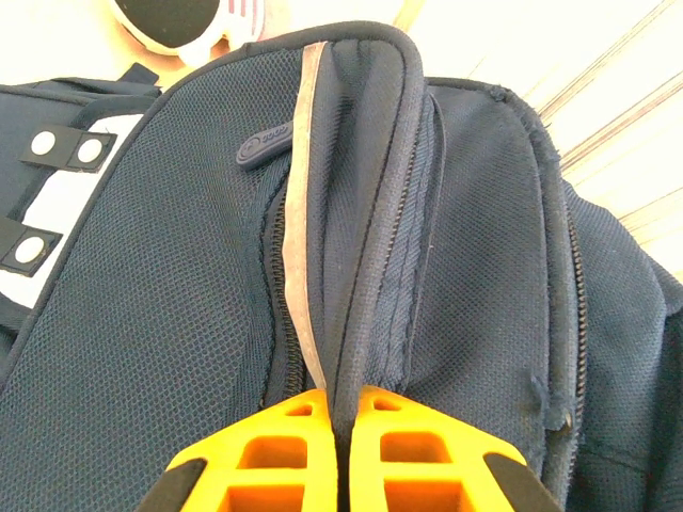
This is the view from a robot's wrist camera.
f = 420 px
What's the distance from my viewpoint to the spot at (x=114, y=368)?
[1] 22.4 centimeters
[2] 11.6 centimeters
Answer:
2
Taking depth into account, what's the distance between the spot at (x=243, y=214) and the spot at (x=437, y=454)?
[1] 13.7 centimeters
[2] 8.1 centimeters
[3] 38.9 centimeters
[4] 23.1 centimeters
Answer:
2
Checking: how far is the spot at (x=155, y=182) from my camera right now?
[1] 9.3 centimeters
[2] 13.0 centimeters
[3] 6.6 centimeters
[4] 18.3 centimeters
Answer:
2
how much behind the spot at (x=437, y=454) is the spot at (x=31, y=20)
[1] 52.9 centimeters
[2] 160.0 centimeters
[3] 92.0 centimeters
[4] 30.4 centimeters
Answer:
4
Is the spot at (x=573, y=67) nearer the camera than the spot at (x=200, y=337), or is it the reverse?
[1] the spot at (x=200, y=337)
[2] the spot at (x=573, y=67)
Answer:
1
